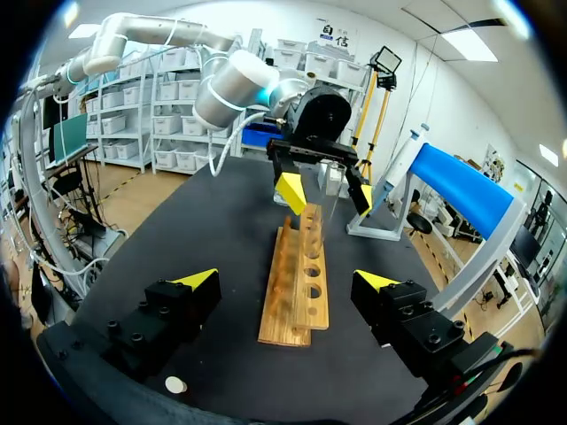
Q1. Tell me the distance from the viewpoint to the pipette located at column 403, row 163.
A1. About 0.30 meters.

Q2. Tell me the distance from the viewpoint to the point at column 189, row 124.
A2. About 1.75 meters.

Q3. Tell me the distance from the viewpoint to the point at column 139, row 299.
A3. About 0.19 meters.

